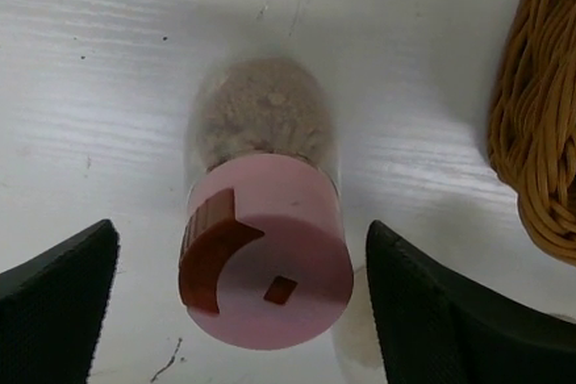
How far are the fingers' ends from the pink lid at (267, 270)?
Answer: approx. 0.8 inches
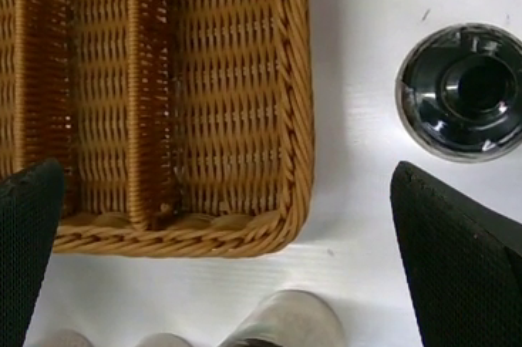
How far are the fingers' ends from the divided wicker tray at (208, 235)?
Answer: approx. 7.1 inches
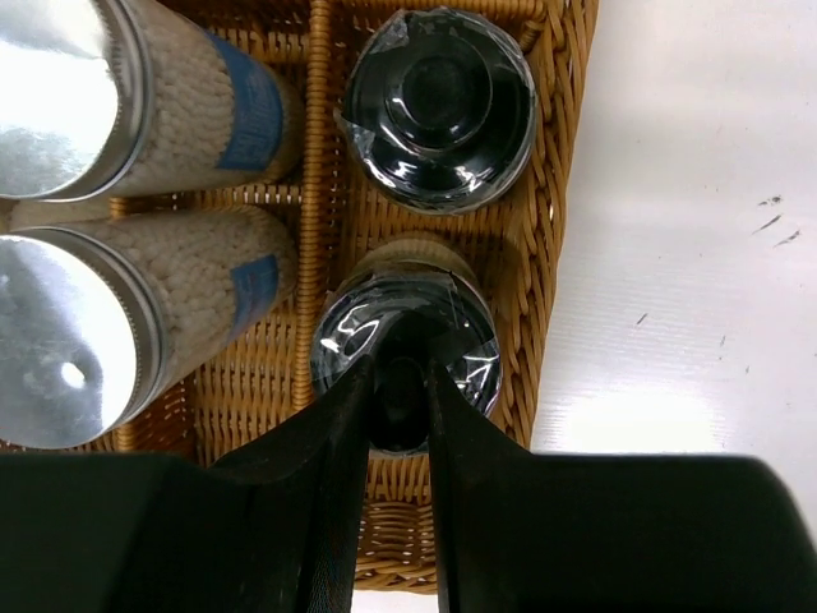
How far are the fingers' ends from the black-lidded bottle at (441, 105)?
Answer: approx. 2.9 inches
